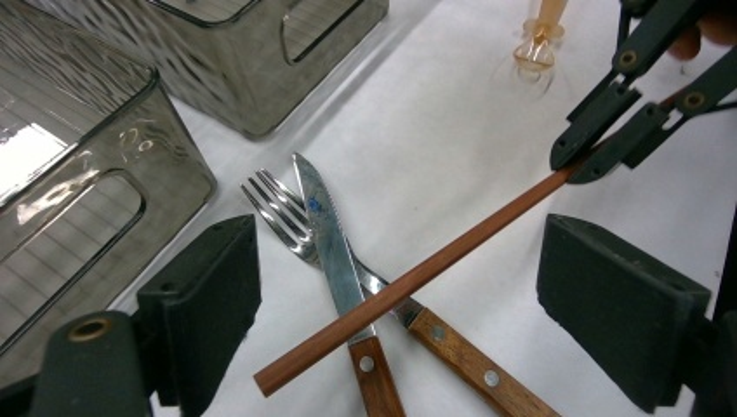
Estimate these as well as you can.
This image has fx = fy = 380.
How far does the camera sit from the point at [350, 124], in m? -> Roughly 0.227 m
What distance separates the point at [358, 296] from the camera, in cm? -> Roughly 16.9 cm
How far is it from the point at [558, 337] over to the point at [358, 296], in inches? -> Roughly 3.6 in
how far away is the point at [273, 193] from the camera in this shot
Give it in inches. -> Roughly 7.7 in
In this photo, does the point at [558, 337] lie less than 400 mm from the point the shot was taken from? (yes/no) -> Yes
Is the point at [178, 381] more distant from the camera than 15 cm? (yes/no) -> No
